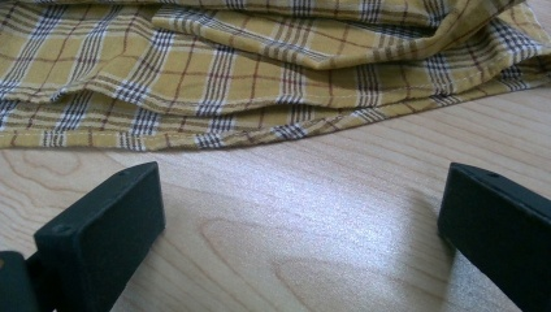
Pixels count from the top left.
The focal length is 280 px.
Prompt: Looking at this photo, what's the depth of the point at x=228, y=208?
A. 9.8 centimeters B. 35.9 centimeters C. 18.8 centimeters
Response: A

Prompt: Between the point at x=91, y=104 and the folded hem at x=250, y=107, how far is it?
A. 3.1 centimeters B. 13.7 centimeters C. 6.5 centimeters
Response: C

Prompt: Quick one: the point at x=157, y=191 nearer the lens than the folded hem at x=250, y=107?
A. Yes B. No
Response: A

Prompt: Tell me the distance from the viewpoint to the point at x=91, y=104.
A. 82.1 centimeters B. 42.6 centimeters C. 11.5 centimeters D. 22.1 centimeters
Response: C

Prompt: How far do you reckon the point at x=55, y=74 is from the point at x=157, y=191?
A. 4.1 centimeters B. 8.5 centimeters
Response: B

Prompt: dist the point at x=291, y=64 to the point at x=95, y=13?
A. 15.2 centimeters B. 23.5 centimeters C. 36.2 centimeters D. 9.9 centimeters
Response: D

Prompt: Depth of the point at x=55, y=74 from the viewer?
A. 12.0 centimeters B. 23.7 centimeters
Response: A

